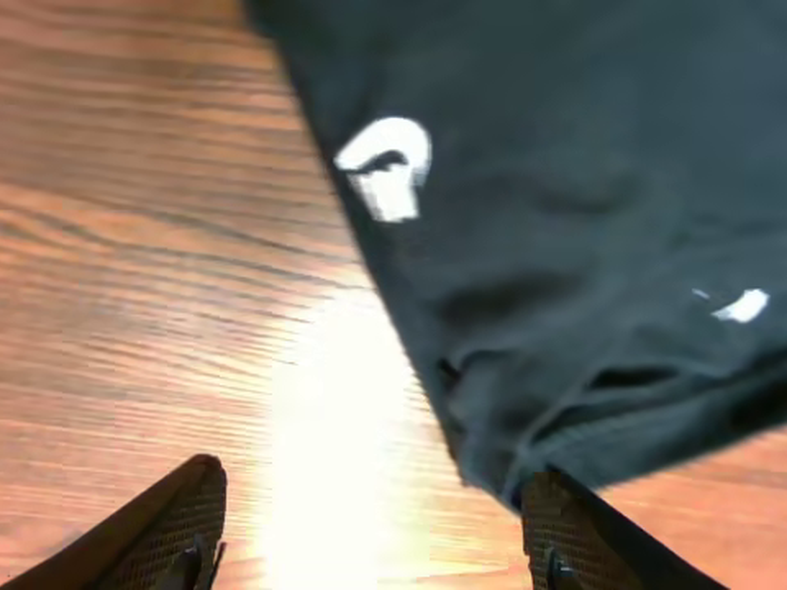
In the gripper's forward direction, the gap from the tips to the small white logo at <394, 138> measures 91 millimeters.
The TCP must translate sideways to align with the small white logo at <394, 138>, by 5 millimeters to the right.
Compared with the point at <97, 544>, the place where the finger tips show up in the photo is higher.
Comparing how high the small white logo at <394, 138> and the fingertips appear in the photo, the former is higher.
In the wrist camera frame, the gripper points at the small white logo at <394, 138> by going up.
